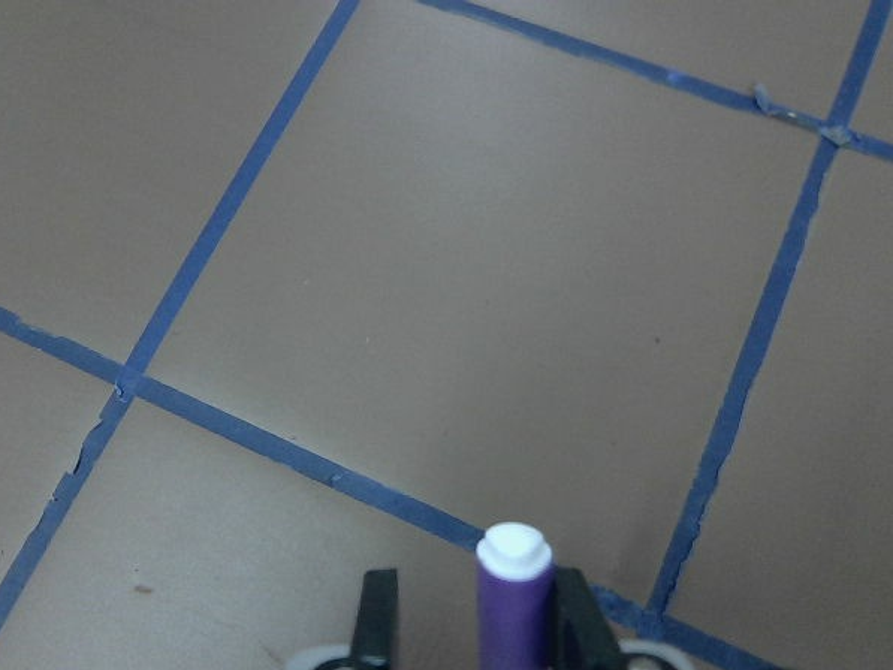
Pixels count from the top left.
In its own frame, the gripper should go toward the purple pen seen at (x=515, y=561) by 0.9 centimetres to the right and 1.5 centimetres up.
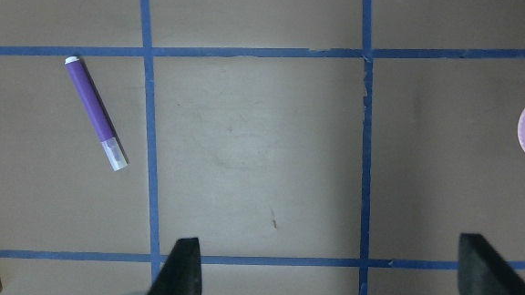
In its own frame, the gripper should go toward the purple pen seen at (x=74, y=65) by 25.5 centimetres to the left and 5.4 centimetres up.
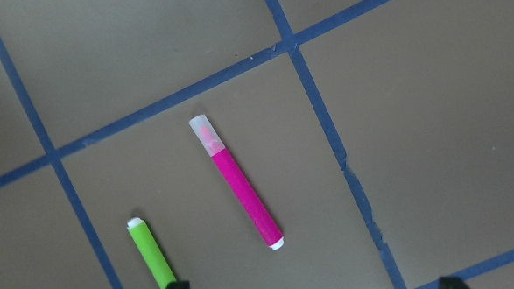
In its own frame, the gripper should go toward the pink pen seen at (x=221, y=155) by 6.4 centimetres to the left and 2.6 centimetres up.
